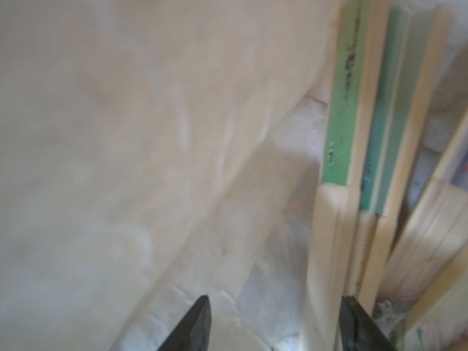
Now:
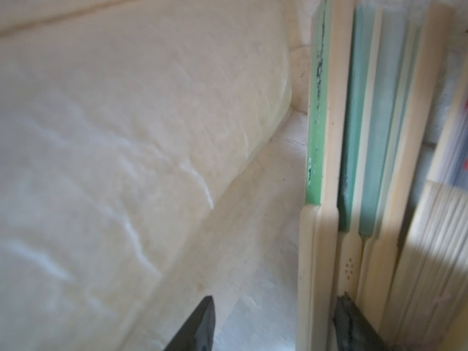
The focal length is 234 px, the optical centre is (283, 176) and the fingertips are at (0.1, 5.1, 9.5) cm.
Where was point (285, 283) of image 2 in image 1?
[291, 250]
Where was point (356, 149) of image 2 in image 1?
[379, 142]
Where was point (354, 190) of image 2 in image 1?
[376, 176]
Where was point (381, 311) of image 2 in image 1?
[380, 272]
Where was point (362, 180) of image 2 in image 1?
[382, 168]
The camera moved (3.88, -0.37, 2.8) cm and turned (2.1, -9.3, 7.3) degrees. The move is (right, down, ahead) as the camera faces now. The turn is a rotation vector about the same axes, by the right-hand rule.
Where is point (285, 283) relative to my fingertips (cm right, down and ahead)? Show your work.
In image 1: (291, 250)
Lens distortion: small
Without the rotation = (291, 250) rotated by (-2.1, 9.3, -7.3) degrees = (340, 257)
Shift in x = 340 - 285 = 55 px
Pixels from centre = 340 - 283 = 57 px
Depth = (focal length × move right - pixels from centre × move ahead) / shift = (234 × 3.88 - 57 × 2.8) / 55 = (907.92 - 159.6) / 55 = 748.32 / 55 = 13.6 cm
Right of the camera ≈ 0.1 cm
Down from the camera ≈ 5.8 cm
From the fingertips = (right, down, depth) - fingertips = (0.1, 5.8, 13.6) - (0.1, 5.1, 9.5) = (0.0, 0.7, 4.1) cm
Between the fingers? no
